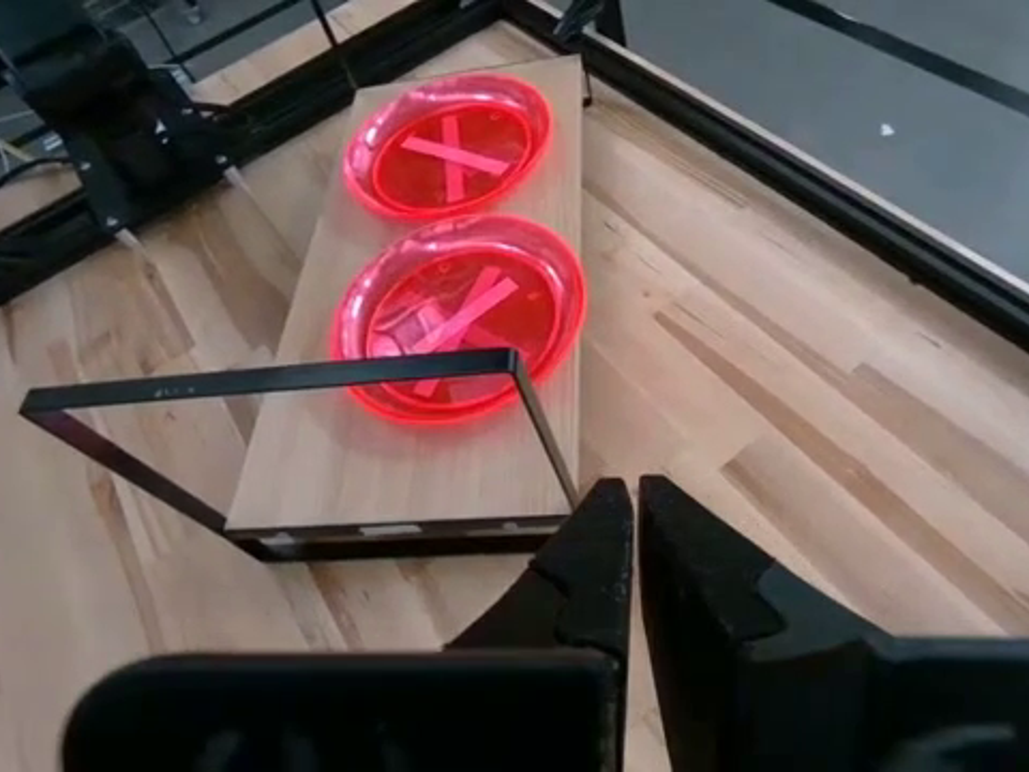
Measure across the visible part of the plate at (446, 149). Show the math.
True size ≈ 16.2 cm
Opposite edges: (352, 194), (543, 99)
Size in pixels = √((543 - 352)² + (194 - 99)²) = 213 px
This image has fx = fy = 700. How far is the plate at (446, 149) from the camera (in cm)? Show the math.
Distance from the camera = focal length · true size / size in pixels = 700 · 16.2 / 213 = 53.2 cm
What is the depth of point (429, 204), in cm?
49.8
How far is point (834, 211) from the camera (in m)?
0.477
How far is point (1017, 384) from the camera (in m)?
0.395
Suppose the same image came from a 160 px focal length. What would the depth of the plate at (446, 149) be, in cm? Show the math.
Distance from the camera = focal length · true size / size in pixels = 160 · 16.2 / 213 = 12.2 cm
